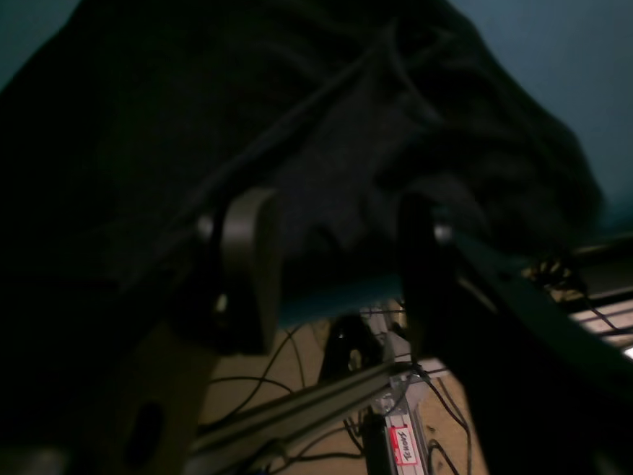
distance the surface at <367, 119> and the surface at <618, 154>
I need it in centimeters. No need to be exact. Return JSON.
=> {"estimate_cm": 11}
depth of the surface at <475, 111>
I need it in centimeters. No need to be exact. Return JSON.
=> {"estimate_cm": 17}
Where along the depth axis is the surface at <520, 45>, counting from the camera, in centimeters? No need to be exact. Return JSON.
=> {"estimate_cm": 17}
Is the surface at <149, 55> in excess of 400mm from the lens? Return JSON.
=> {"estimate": false}
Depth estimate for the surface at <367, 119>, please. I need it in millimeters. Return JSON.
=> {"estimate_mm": 191}
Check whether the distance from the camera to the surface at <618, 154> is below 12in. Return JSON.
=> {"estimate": true}
